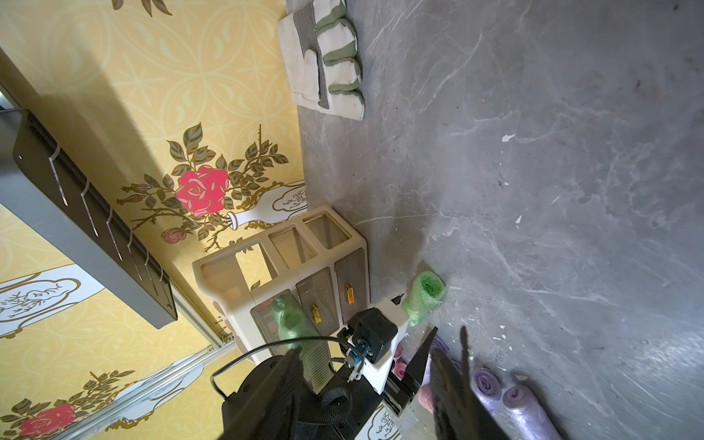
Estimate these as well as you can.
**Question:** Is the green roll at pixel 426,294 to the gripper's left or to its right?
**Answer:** right

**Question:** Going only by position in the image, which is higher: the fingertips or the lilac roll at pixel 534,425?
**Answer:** The fingertips

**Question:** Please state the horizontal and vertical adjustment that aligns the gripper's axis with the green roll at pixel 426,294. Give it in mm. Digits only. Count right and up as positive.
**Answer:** 85, -134

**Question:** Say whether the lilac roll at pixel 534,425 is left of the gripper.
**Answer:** No

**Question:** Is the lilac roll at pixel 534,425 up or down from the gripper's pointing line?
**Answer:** down

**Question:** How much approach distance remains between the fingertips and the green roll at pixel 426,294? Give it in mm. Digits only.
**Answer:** 186

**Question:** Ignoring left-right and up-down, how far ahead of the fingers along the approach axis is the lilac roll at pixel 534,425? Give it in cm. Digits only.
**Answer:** 7.9

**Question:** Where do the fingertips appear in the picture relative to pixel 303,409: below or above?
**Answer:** Above

